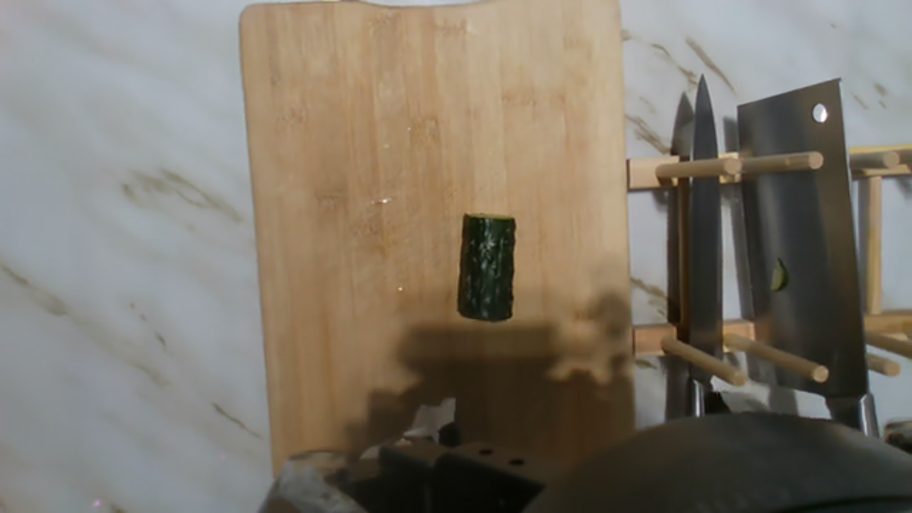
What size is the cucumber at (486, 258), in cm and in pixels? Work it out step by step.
True size ≈ 6.1 cm
Edge pixels: (484, 319), (489, 215)
Apparent size = √((489 − 484)² + (319 − 215)²) = 104 px
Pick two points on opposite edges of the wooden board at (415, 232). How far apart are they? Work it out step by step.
True size ≈ 23.3 cm
Edge pixels: (257, 237), (626, 226)
Apparent size = √((626 − 257)² + (237 − 226)²) = 369 px
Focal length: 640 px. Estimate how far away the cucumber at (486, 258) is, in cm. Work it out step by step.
Depth = focal length × true size ÷ apparent size = 640 × 6.1 ÷ 104 = 37.5 cm
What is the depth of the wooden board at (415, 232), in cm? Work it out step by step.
Depth = focal length × true size ÷ apparent size = 640 × 23.3 ÷ 369 = 40.4 cm
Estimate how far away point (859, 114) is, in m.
0.444
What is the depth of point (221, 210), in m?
0.413
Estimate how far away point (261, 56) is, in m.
0.391
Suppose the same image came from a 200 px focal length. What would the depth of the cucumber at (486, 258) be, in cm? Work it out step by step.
Depth = focal length × true size ÷ apparent size = 200 × 6.1 ÷ 104 = 11.7 cm
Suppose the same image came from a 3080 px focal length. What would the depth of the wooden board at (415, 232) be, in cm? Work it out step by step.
Depth = focal length × true size ÷ apparent size = 3080 × 23.3 ÷ 369 = 194.5 cm
